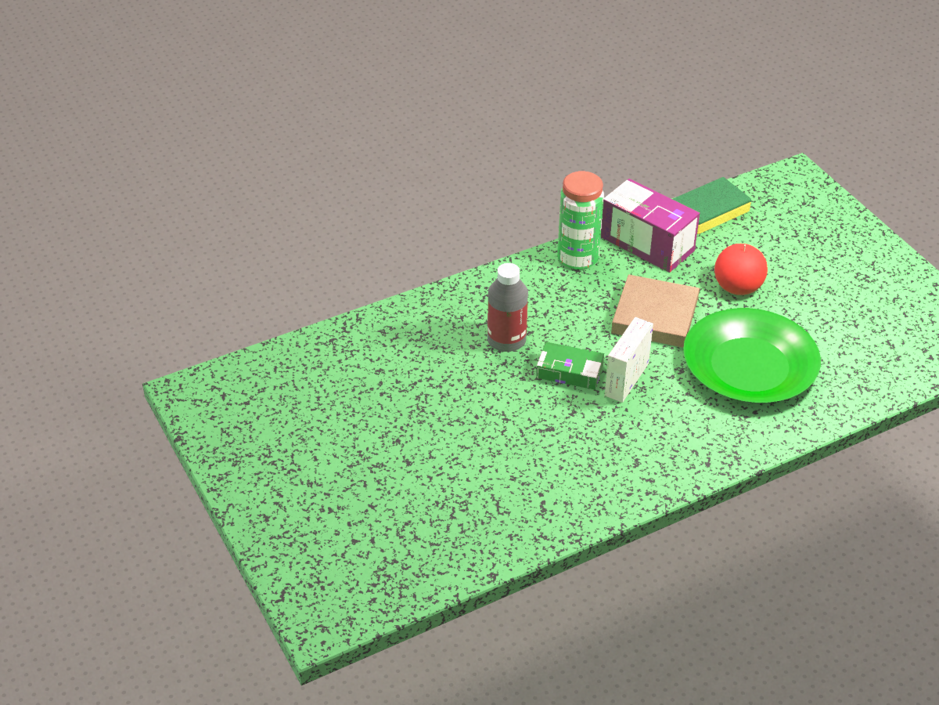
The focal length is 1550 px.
Q: depth from camera for the sponge seen at [716, 203]
Give it in metres.
A: 2.37 m
Q: Is the camera more than 3 m away from the bottle seen at [507, 310]?
A: no
Q: Figure out whether the spot at pixel [138, 69] or the jar seen at [580, 220] is nearer the camera.
A: the jar seen at [580, 220]
Q: How far is the box seen at [628, 359] from me, looking through this camera (metres)?
A: 2.05 m
Q: Find the distance between the spot at pixel [593, 204] and the camera. Give it in metres.
A: 2.21 m
Q: What's the depth to the spot at pixel [614, 225] (metres)?
A: 2.31 m
Q: So which is further, the spot at pixel [834, 319] or the spot at pixel [490, 203]?
A: the spot at pixel [490, 203]
